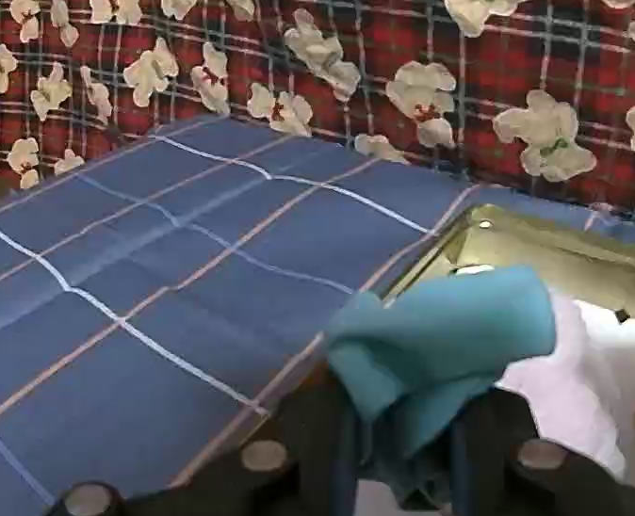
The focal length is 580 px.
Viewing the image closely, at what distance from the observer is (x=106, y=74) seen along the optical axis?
0.625 meters

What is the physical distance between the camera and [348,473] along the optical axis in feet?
0.278

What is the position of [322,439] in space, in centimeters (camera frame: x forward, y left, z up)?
(9.0, 0.0, -2.9)

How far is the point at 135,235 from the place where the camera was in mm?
357

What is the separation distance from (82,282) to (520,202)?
0.995 feet

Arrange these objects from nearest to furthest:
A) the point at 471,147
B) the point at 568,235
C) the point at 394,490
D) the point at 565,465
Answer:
the point at 565,465
the point at 394,490
the point at 568,235
the point at 471,147

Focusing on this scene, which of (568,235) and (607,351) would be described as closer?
(607,351)

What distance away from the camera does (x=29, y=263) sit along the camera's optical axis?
0.328m

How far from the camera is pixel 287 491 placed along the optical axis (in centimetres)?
8.1

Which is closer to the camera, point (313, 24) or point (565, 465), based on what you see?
point (565, 465)

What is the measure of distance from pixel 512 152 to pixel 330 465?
364mm

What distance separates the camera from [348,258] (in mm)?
340

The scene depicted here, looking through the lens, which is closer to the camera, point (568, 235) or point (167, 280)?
point (568, 235)

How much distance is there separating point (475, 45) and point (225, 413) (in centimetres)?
28.7

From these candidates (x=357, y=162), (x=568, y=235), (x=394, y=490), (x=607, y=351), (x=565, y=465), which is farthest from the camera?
(x=357, y=162)

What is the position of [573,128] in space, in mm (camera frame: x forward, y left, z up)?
(360, -175, 88)

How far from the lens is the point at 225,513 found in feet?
0.238

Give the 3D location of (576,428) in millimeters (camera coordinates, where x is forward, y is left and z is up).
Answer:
(144, -70, -49)

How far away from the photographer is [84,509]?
7.4 cm

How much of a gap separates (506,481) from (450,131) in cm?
37.7

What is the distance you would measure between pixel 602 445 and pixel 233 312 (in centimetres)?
20.0

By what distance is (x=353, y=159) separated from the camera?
465mm

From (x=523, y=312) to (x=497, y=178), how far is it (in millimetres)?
353
